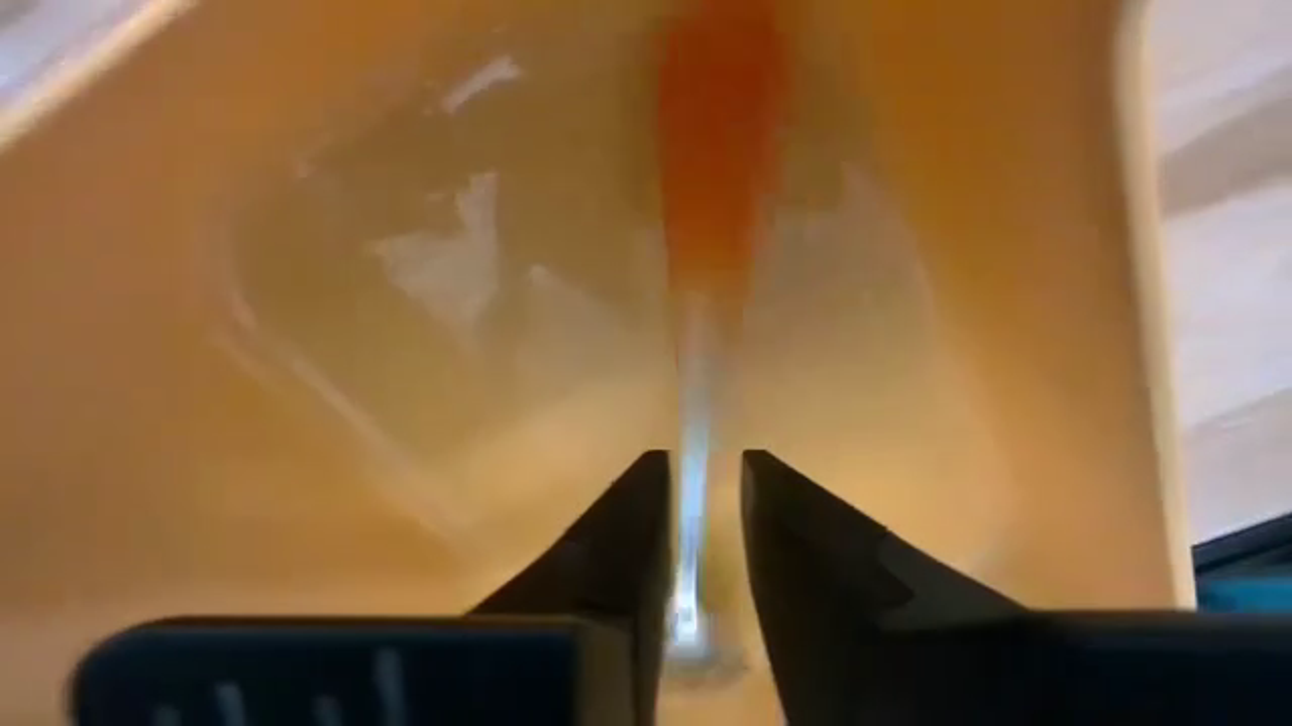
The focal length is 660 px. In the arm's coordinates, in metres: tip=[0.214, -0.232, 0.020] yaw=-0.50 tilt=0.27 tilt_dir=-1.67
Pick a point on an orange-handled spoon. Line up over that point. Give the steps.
Orange-handled spoon: at (711, 182)
Where the gripper would land: (683, 374)
Gap right in the picture: about 0.003 m
Gap up in the picture: about 0.040 m
Picture right, in the arm's axes = (cos(yaw), sin(yaw)) = (cos(-0.50), sin(-0.50)) = (0.878, -0.479)
Picture up, in the arm's axes = (-sin(yaw), cos(yaw)) = (0.479, 0.878)
Move = gap right * picture right + gap up * picture up = 0.003 * (0.878, -0.479) + 0.040 * (0.479, 0.878) = (0.022, 0.034) m
New position = tip + move = (0.214, -0.232) + (0.022, 0.034) = (0.236, -0.198) m
Length of the move = sqrt(0.022^2 + 0.034^2) = 0.040 m
Lined up to begin with (within 0.02 m)? 0.040 >= 0.02, so no
